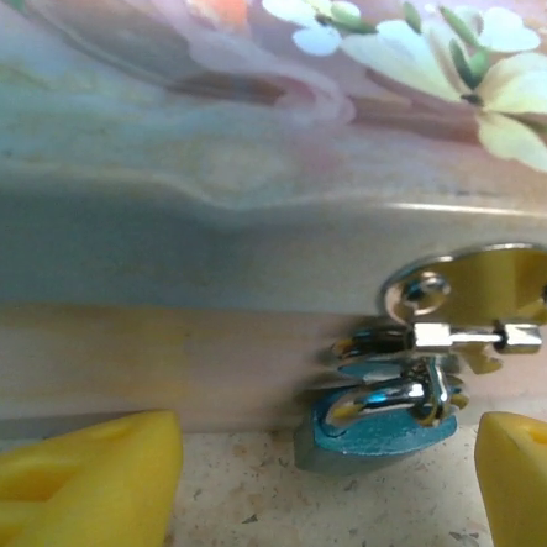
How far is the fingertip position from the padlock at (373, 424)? Measured from the fingertips, the padlock at (373, 424) is 1.0 centimeters away.
